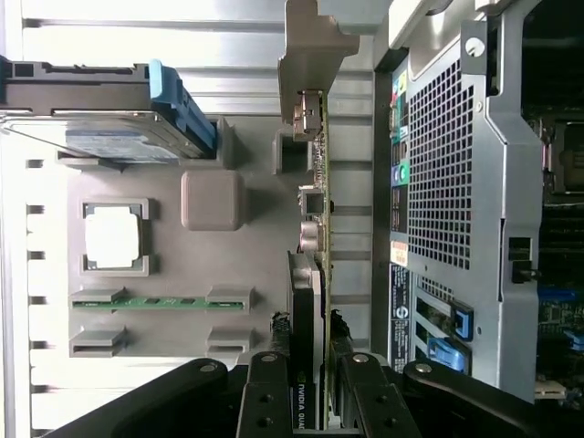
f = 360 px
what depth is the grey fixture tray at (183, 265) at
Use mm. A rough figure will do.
Approximately 309 mm.
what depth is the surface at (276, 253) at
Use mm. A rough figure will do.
Approximately 313 mm.
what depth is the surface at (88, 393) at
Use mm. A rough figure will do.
Approximately 318 mm.
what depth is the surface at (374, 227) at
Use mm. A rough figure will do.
Approximately 304 mm.
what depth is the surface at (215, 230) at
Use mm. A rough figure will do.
Approximately 173 mm.
